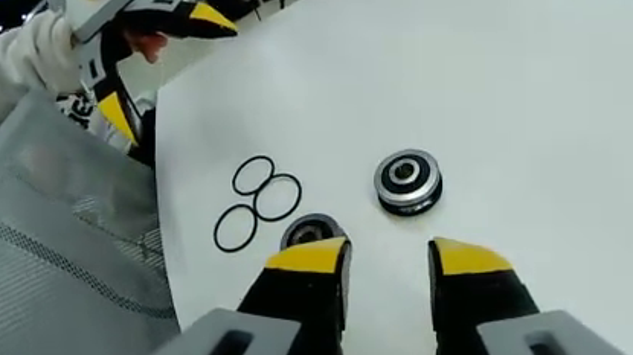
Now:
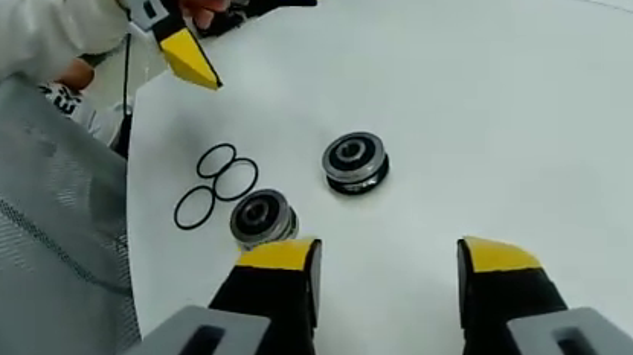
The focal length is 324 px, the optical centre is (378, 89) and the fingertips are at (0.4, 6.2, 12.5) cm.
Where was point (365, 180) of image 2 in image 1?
[420, 203]
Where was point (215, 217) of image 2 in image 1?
[260, 239]
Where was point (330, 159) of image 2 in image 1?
[382, 179]
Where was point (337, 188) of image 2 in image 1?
[390, 209]
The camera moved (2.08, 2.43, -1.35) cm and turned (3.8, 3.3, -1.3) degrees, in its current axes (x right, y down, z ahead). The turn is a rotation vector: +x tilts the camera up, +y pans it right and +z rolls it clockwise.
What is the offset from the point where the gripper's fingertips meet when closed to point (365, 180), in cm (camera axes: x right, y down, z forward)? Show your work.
Same point in image 1: (420, 203)
Lens distortion: small
Without the rotation = (420, 203) rotated by (-3.8, -3.3, 1.3) degrees = (399, 228)
Shift in y = 228 - 180 = 48 px
Pixels from centre = 228 - 89 = 139 px
Depth = (focal length × move down - pixels from centre × move ahead) / shift = (324 × 2.43 - 139 × (-1.35)) / 48 = (787.32 - (-187.65)) / 48 = 974.97 / 48 = 20.3 cm
Right of the camera ≈ -0.8 cm
Down from the camera ≈ 5.9 cm
From the fingertips = (right, down, depth) - fingertips = (-0.8, 5.9, 20.3) - (0.4, 6.2, 12.5) = (-1.2, -0.3, 7.8) cm
Would closing now pinch that exact spot? no
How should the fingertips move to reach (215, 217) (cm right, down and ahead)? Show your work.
Same point in image 1: (260, 239)
Lens distortion: significant, but it mostly cancels in the depth
Without the rotation = (260, 239) rotated by (-3.8, -3.3, 1.3) degrees = (230, 267)
Shift in y = 267 - 217 = 50 px
Pixels from centre = 267 - 89 = 178 px
Depth = (focal length × move down - pixels from centre × move ahead) / shift = (324 × 2.43 - 178 × (-1.35)) / 50 = (787.32 - (-240.3)) / 50 = 1027.62 / 50 = 20.6 cm
Right of the camera ≈ -12.1 cm
Down from the camera ≈ 9.6 cm
From the fingertips = (right, down, depth) - fingertips = (-12.1, 9.6, 20.6) - (0.4, 6.2, 12.5) = (-12.5, 3.4, 8.1) cm
Would closing now pinch that exact spot? no
